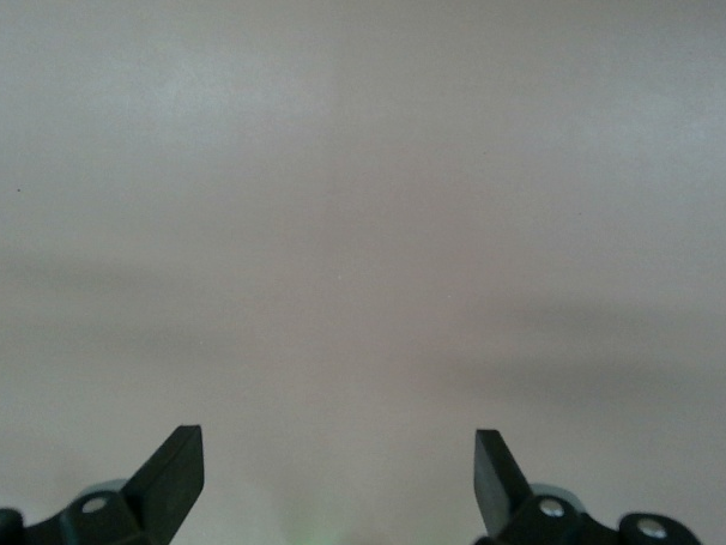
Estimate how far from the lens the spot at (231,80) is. About 52.2 cm.
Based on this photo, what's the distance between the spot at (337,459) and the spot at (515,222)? About 37.4 cm.
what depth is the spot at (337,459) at About 60.4 cm.
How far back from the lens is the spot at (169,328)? About 58.8 cm.
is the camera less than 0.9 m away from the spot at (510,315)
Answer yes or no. Yes.
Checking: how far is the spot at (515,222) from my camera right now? About 52.6 cm.
